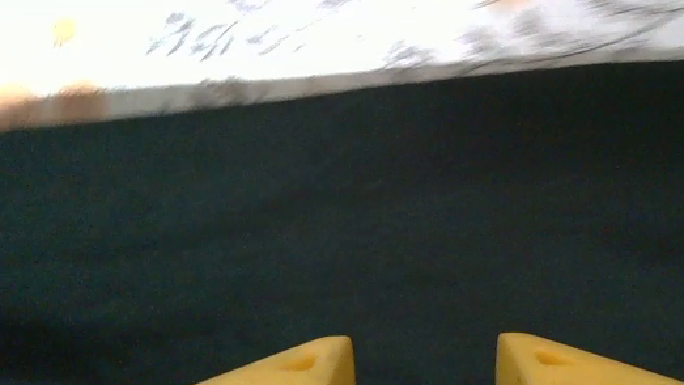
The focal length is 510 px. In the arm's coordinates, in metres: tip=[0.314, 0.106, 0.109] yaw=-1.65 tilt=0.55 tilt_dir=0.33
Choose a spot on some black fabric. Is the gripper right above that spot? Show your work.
Black fabric: at (634, 215)
Spot straight below the gripper: (485, 275)
Offset right in the image ≈ 0.052 m
Offset up in the image ≈ 0.021 m
Image right, in the arm's axes = (cos(yaw), sin(yaw)) = (cos(-1.65), sin(-1.65)) = (-0.079, -0.997)
Image up, in the arm's axes = (-sin(yaw), cos(yaw)) = (0.997, -0.079)
Move = offset right · image right + offset up · image up = 0.052 · (-0.079, -0.997) + 0.021 · (0.997, -0.079) = (0.017, -0.054) m
Target = tip + move = (0.314, 0.106) + (0.017, -0.054) = (0.331, 0.052) m
Length of the move = √(0.017² + (-0.054)²) = 0.057 m
Lined up (within 0.02 m)? 0.057 ≥ 0.02, so no
